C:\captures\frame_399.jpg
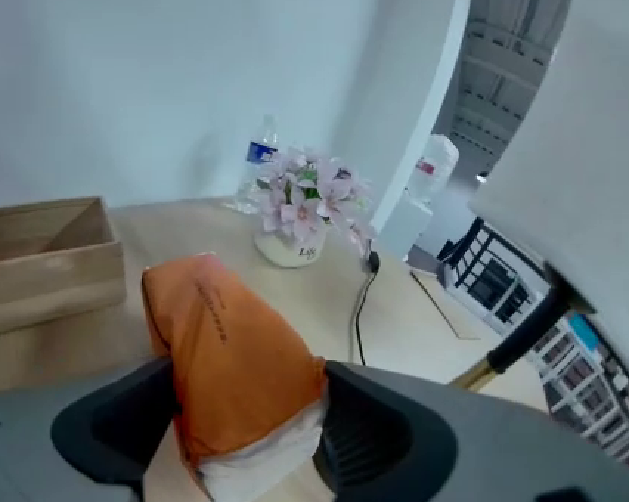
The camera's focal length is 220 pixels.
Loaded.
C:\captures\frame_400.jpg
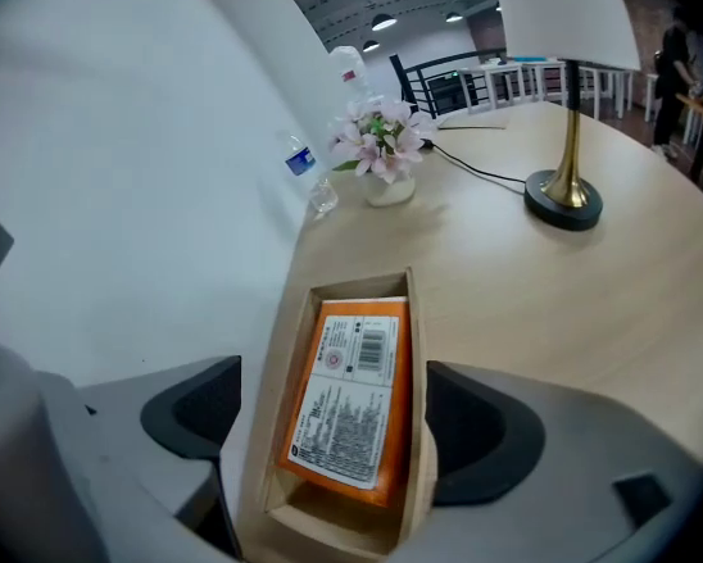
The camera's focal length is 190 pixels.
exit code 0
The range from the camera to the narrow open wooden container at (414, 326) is 13.6cm.
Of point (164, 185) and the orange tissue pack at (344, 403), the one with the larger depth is point (164, 185).
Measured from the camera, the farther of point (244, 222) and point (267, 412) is point (244, 222).
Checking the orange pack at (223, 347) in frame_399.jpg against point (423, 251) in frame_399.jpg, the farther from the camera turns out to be point (423, 251) in frame_399.jpg.
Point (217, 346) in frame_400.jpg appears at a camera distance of 21.5cm.
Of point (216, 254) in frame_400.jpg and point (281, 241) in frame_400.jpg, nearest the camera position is point (216, 254) in frame_400.jpg.
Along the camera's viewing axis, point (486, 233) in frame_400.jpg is 24.1cm out.
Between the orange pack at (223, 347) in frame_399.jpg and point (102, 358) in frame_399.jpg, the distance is 15.5cm.
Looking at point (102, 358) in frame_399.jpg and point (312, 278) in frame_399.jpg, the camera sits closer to point (102, 358) in frame_399.jpg.
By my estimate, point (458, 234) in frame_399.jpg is 423.1cm from the camera.
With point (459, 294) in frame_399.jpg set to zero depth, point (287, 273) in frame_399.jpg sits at -258.9cm.
